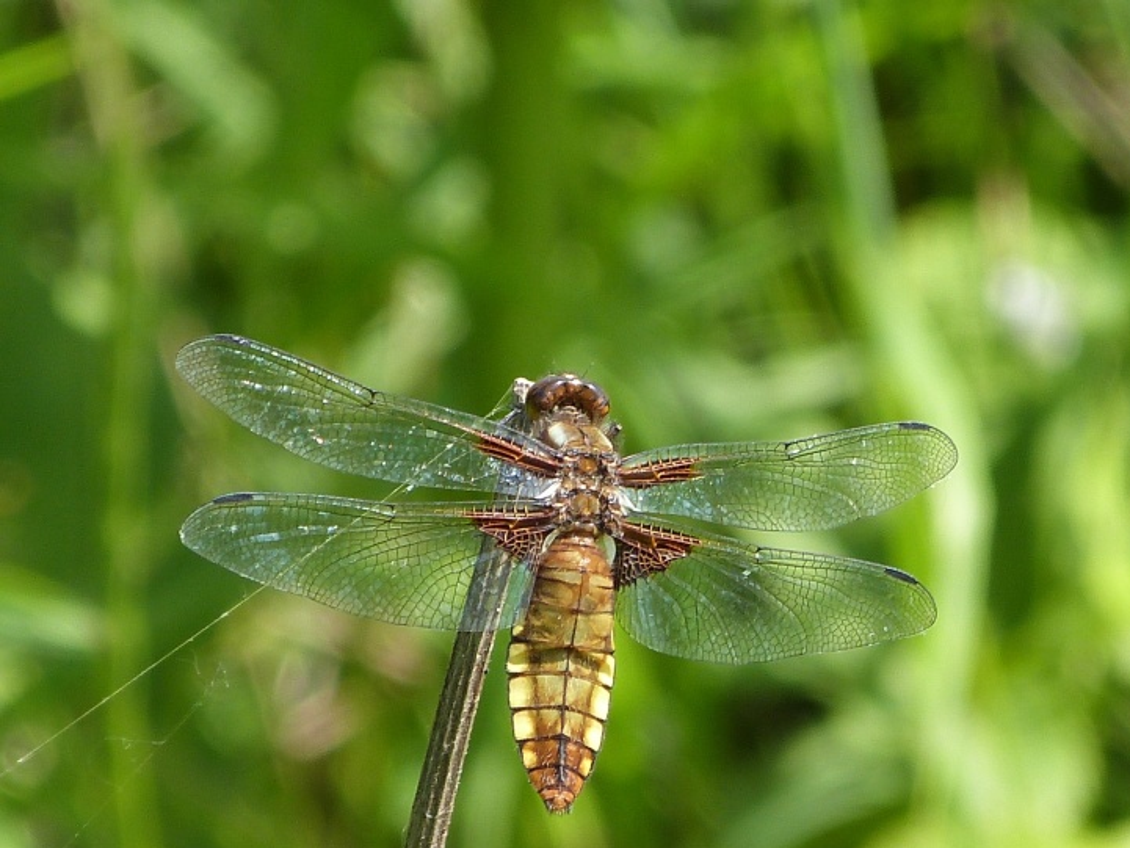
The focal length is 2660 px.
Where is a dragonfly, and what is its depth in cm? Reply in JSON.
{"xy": [558, 530], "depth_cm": 23.5}
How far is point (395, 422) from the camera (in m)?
0.254
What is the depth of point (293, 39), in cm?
34.7
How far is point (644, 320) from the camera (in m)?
0.355
